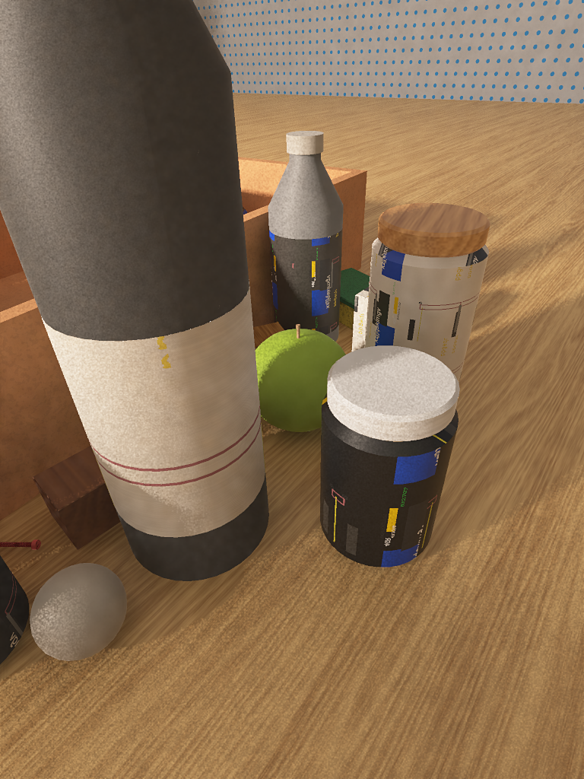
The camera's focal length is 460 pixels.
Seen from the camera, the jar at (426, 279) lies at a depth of 28.6 cm.
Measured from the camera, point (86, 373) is 18.1 cm away.
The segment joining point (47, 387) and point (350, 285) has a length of 32.0 cm.
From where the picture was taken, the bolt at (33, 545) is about 27.5 cm away.
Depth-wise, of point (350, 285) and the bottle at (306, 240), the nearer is the bottle at (306, 240).
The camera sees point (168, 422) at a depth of 19.2 cm.
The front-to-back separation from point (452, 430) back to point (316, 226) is 16.5 cm.
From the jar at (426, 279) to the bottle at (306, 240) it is 13.7 cm.
